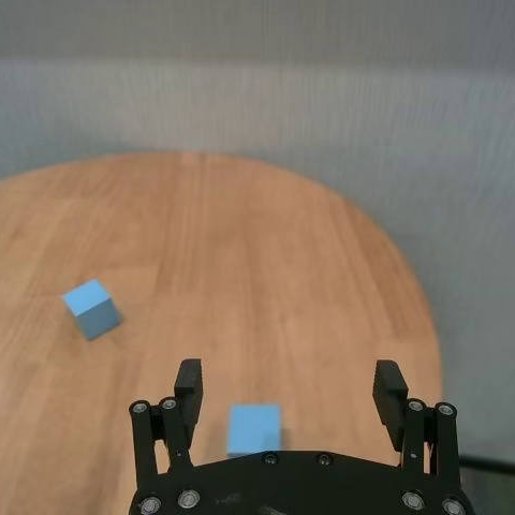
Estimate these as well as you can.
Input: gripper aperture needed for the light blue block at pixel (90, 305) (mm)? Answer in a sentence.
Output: Width-wise, the light blue block at pixel (90, 305) comes in at 30 millimeters.
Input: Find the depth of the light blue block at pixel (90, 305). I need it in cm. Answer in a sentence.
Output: Seen from the camera, the light blue block at pixel (90, 305) lies at a depth of 32.9 centimeters.
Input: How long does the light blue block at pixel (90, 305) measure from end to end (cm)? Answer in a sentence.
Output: The estimated length of the light blue block at pixel (90, 305) is 4.2 centimeters.
